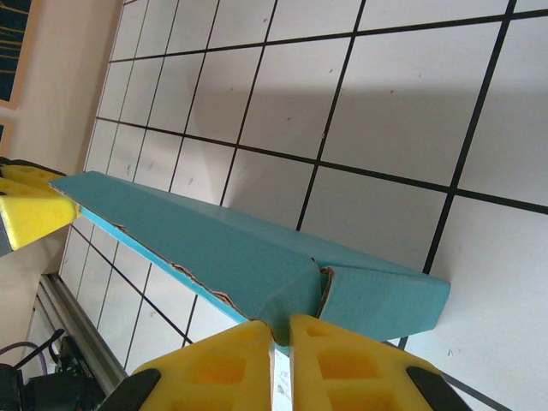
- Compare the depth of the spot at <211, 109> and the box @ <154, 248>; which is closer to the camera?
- The box @ <154, 248> is closer to the camera.
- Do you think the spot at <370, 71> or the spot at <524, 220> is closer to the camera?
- The spot at <524, 220>.
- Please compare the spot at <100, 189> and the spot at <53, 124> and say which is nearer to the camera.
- I'd say the spot at <100, 189>.
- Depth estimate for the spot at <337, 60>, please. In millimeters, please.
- Its depth is about 261 millimetres.
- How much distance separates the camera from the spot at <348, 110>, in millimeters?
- About 249 millimetres from the camera.
